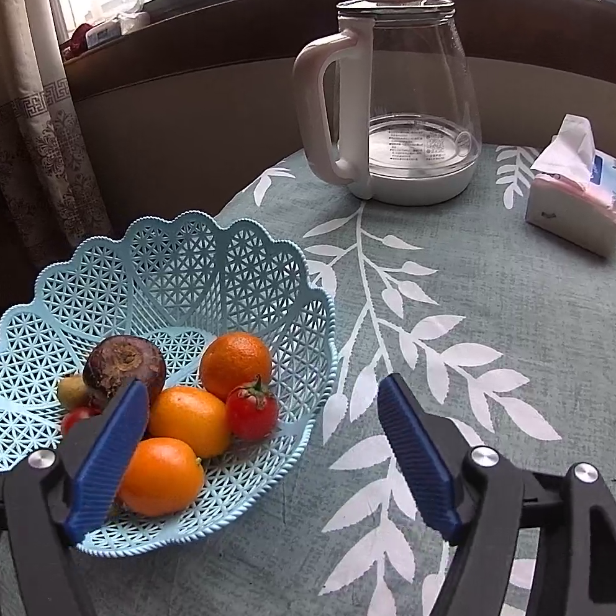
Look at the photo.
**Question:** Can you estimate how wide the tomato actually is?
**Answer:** 2.5 cm

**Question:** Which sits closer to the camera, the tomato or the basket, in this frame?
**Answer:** The tomato

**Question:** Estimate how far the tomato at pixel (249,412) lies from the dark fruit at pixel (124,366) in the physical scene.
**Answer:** 6.4 cm

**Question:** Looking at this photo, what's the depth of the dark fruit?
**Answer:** 17.3 cm

